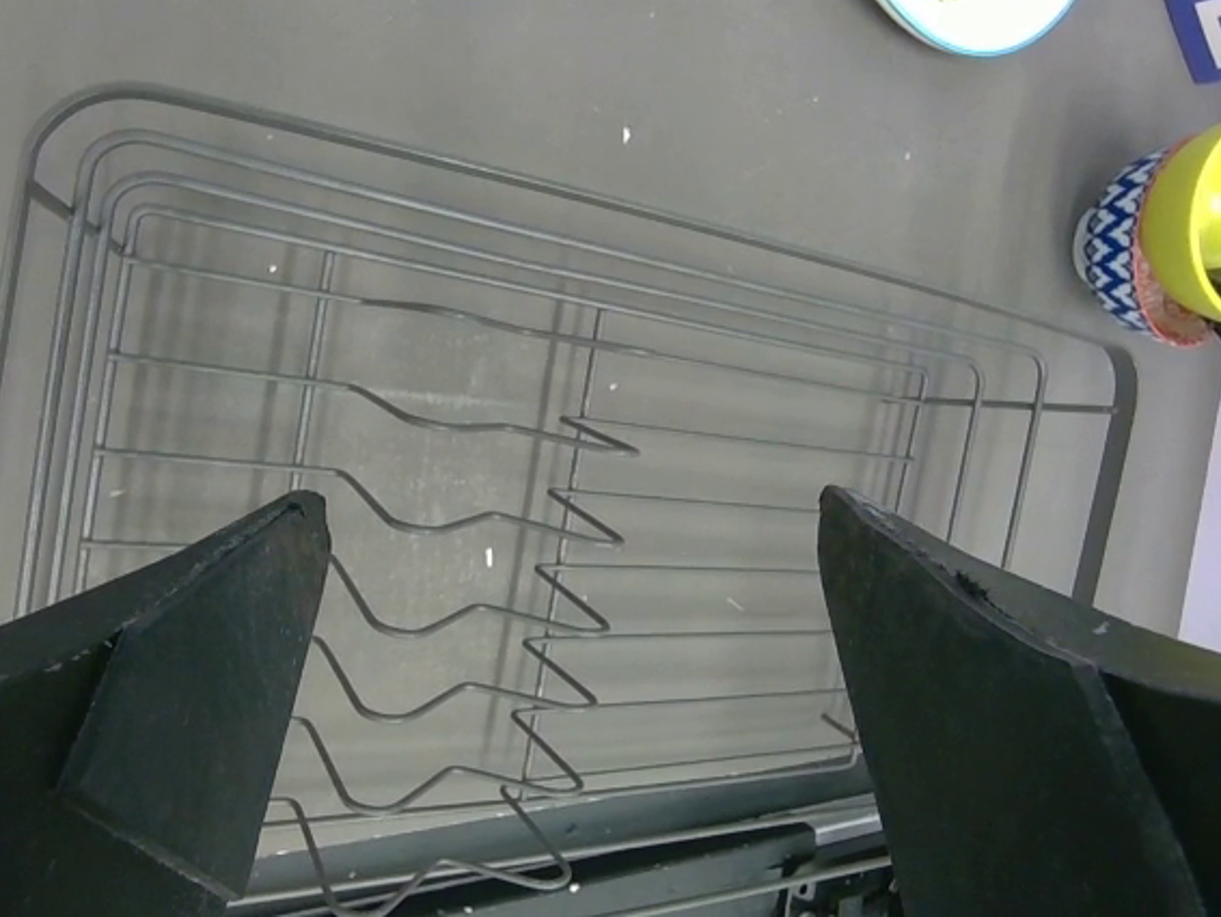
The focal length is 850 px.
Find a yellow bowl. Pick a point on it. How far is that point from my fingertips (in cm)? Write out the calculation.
Where the fingertips would meet: at (568, 509), depth: about 14.9 cm
Yellow bowl: at (1191, 216), depth: about 41.4 cm
Forward = object depth - fingertip depth = 41.4 - 14.9 = 26.5 cm
Right of the fingertips: about 31.2 cm
Down from the fingertips: about -11.1 cm
Distance = sqrt(forward^2 + right^2 + down^2) = sqrt(26.5^2 + 31.2^2 + (-11.1)^2) = 42.4 cm
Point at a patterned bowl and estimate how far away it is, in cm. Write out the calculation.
Position in the image: (1109, 264)
Edge pixels: (1115, 178), (1151, 333)
Size in the image = sqrt((1151 - 1115)^2 + (333 - 178)^2) = 159 px
Actual size: about 8.8 cm
Depth = focal length * actual size / size in the image = 850 * 8.8 / 159 = 47.0 cm
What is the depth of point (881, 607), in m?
0.117
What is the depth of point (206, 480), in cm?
29.7
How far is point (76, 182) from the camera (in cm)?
26.8
